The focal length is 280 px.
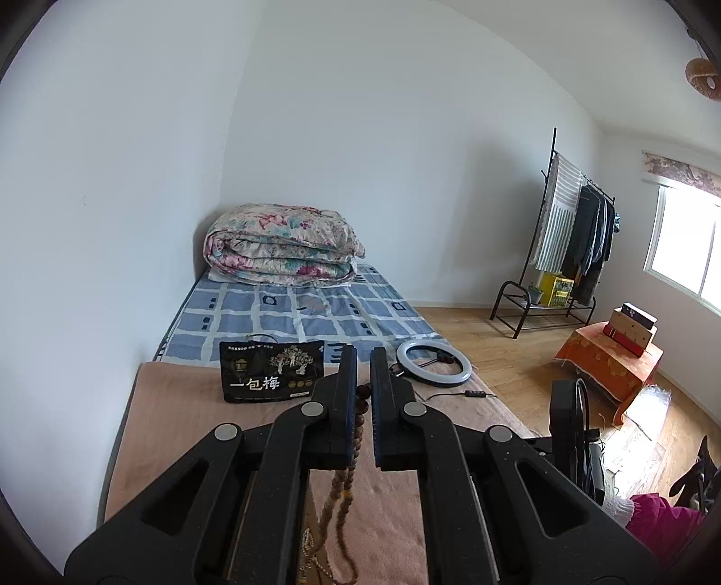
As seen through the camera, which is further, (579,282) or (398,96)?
(579,282)

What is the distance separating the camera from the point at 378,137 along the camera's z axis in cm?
156.7

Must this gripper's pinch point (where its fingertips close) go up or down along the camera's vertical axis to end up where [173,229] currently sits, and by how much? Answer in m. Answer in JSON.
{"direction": "up", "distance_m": 0.215}

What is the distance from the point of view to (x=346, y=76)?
135.3 centimetres

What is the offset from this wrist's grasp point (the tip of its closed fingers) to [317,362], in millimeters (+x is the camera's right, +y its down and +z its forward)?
(-99, 145, 479)

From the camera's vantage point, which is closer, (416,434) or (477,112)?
(416,434)

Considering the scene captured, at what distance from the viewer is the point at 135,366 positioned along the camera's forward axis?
48.5 cm

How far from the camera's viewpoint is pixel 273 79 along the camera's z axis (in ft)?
4.077

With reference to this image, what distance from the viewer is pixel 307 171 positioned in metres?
1.524

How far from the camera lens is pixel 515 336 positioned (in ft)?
6.110

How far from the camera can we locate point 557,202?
5.567 feet

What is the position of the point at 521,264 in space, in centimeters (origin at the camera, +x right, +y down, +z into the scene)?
(151.2, -18.6, 232.1)

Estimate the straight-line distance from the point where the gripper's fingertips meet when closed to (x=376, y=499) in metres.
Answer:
0.439

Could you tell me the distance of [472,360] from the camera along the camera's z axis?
1508mm

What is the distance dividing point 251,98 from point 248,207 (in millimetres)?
695

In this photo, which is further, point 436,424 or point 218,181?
point 218,181

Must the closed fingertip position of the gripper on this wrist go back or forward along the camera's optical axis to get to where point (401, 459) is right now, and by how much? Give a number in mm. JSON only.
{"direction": "back", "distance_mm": 68}

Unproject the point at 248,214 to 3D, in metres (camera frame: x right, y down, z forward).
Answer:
(-0.494, -0.302, 1.112)

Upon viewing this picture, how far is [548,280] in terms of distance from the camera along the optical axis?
1.992 metres

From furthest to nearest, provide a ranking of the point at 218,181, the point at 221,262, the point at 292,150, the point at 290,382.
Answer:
1. the point at 292,150
2. the point at 218,181
3. the point at 221,262
4. the point at 290,382

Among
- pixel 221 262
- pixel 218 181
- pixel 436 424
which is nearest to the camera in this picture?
pixel 436 424

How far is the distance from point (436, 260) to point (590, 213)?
1482 millimetres

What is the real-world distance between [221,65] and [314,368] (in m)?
1.202

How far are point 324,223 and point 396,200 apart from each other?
2.383 ft

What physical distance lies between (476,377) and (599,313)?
109.51 inches

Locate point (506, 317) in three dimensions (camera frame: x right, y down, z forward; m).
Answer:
(1.275, 0.291, 2.203)

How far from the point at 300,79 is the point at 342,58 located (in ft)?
1.000
